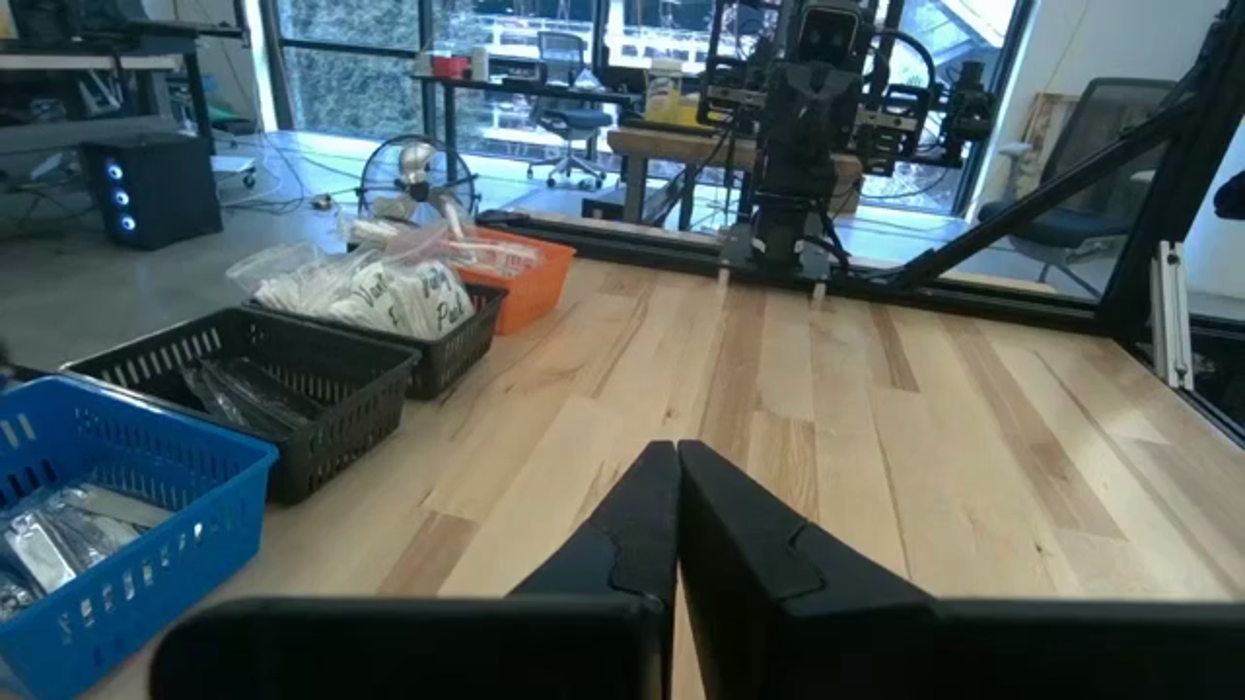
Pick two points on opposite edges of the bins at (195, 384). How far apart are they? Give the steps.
Real span ≈ 16.9 cm
Edge pixels: (90, 356), (385, 436)
Span in pixels = sqrt((385 - 90)^2 + (436 - 356)^2) = 306 px
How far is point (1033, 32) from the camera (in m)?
3.443
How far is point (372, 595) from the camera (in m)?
0.288
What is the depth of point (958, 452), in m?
0.438
